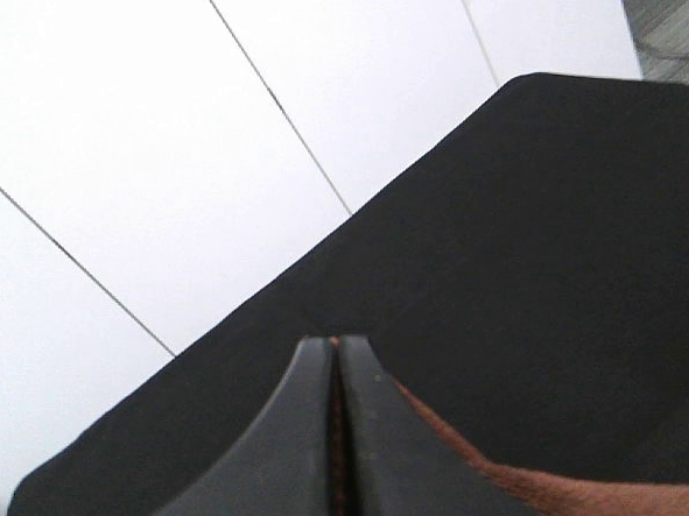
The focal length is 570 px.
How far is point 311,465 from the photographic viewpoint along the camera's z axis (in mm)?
74

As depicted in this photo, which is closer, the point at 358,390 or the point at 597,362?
the point at 358,390

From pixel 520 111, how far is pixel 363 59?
11.52 inches

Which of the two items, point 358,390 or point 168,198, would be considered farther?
point 168,198

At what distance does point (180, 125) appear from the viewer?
876 mm

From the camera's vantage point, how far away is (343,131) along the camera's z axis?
1012 mm

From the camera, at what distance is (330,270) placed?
0.959 m

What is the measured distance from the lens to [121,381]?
0.981 meters

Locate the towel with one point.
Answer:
(567, 492)

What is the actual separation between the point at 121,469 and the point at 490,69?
95.4 centimetres

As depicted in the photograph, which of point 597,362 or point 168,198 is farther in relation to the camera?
point 168,198

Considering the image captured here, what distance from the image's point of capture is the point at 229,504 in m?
0.065

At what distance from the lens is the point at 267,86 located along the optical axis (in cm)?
92.1

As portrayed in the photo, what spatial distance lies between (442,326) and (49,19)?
64.8cm

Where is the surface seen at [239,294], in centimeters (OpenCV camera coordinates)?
(-18.8, 6.5, 103.2)

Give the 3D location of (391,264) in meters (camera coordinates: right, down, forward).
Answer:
(0.072, 0.011, 0.887)

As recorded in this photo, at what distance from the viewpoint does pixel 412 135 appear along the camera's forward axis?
1.079 metres

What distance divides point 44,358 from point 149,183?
31.8cm
